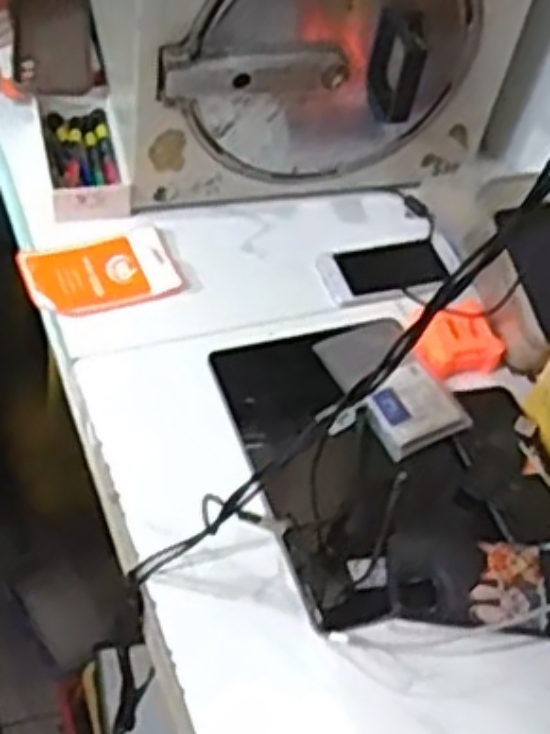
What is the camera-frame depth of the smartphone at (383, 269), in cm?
101.8
